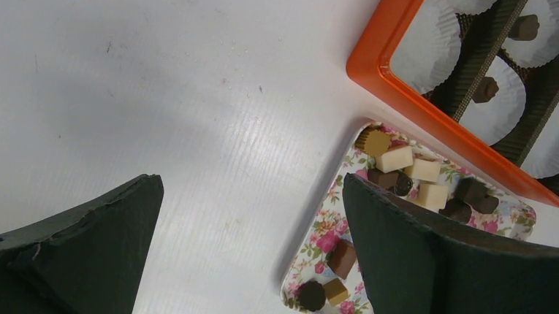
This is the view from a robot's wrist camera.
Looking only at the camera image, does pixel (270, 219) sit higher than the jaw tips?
No.
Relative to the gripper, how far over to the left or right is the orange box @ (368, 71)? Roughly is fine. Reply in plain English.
Seen from the wrist camera, the orange box is offset from the fingertips by 103 mm to the right.
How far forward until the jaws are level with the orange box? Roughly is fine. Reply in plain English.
The forward offset of the orange box from the gripper's fingertips along the tool axis is 147 mm.
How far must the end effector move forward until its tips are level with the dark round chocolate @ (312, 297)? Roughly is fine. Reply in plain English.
In the pointing direction, the distance still to close between the jaws and the dark round chocolate @ (312, 297) is 5 mm.
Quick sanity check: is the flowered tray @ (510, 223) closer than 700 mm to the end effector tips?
yes
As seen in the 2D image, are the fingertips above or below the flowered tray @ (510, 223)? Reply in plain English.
The fingertips appear above the flowered tray @ (510, 223) in the 2D image.
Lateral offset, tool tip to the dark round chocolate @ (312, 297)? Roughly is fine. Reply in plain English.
To line the gripper up with the dark round chocolate @ (312, 297), it needs to move 63 mm to the right.
